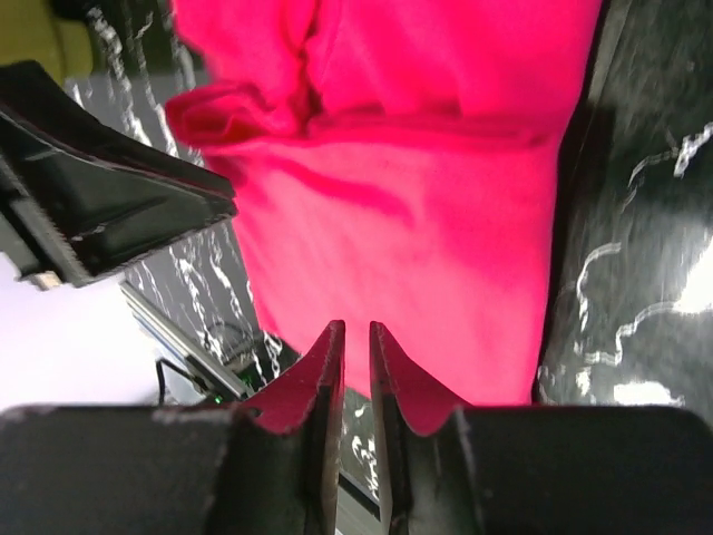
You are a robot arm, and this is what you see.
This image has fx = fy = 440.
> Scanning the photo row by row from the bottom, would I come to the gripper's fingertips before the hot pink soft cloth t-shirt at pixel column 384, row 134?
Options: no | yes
yes
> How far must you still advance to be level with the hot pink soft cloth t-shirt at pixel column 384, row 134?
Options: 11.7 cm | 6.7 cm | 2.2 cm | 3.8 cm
6.7 cm
